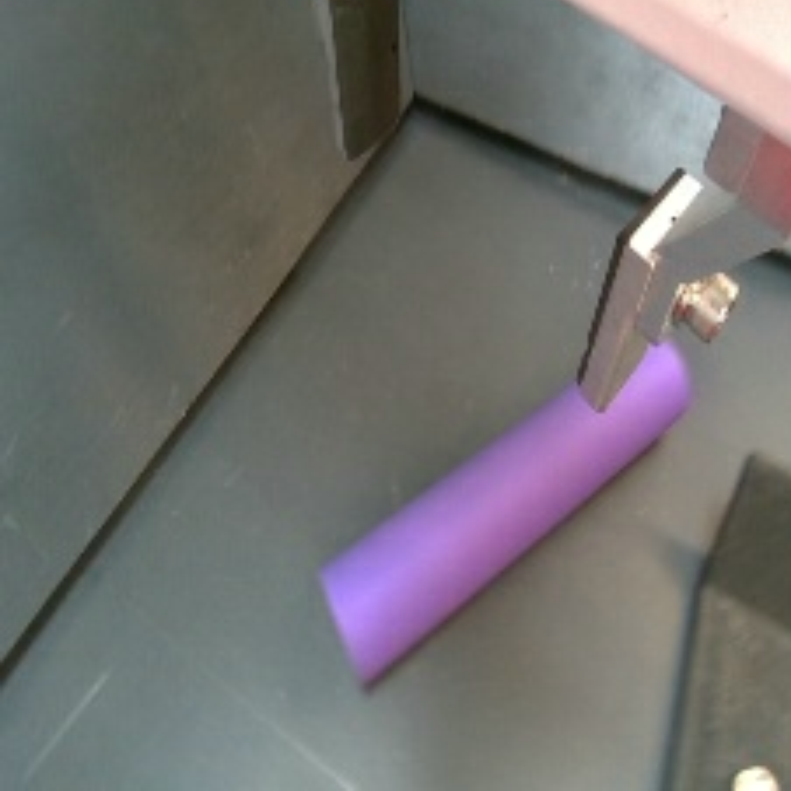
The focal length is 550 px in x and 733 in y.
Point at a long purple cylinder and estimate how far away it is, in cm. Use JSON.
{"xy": [407, 579], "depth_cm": 17.6}
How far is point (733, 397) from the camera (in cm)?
24.8
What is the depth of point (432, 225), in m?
0.295
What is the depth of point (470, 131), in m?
0.333
